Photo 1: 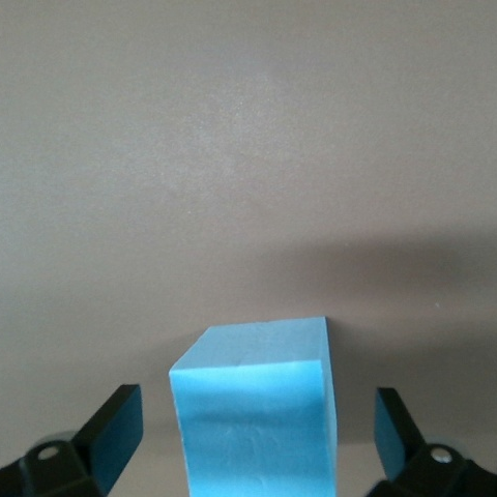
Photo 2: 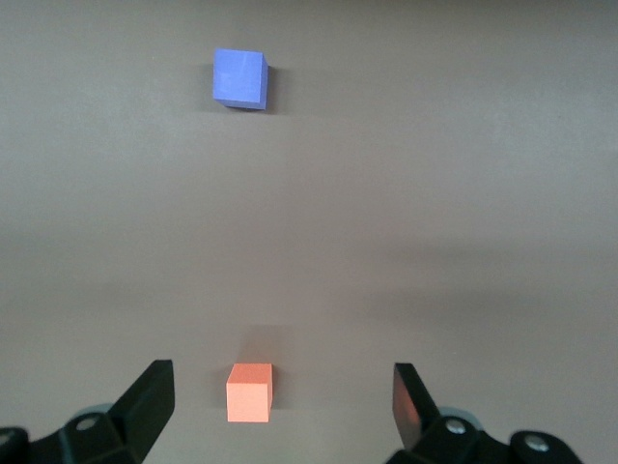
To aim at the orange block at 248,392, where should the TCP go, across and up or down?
78 mm to the left; 215 mm down

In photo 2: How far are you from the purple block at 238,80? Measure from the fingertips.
~407 mm

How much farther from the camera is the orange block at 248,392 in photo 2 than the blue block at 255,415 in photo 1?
399 mm

